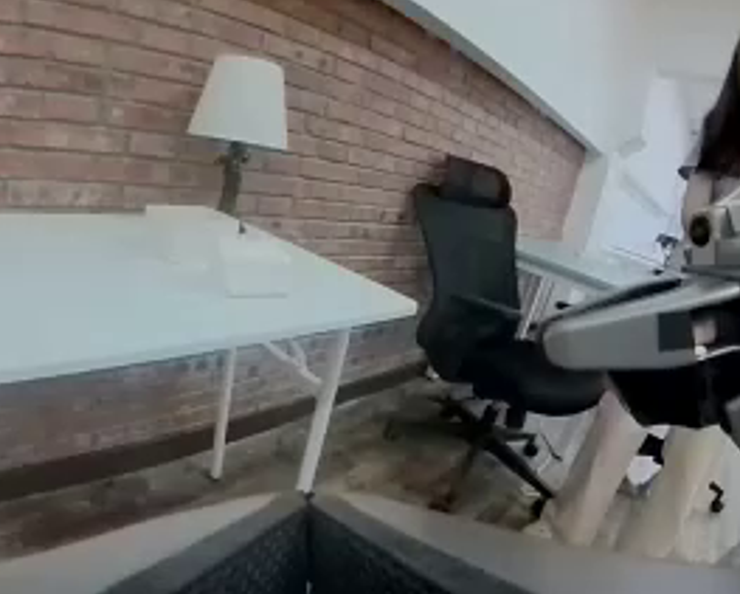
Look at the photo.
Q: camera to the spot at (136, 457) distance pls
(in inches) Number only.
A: 43.0
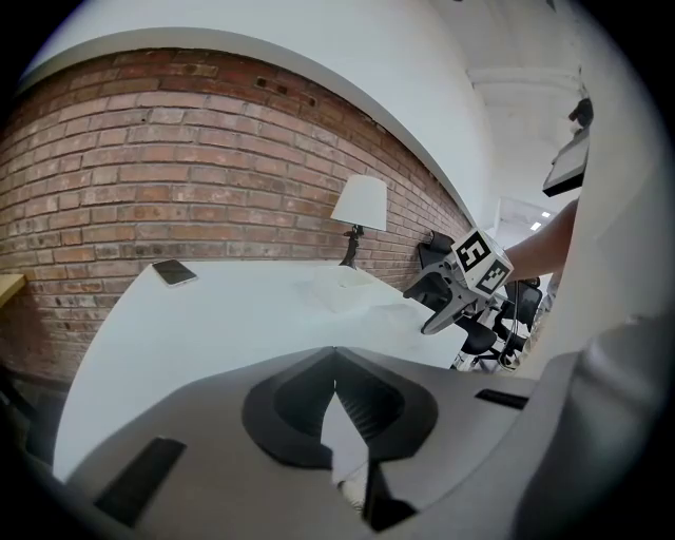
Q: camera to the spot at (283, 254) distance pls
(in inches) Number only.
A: 23.8
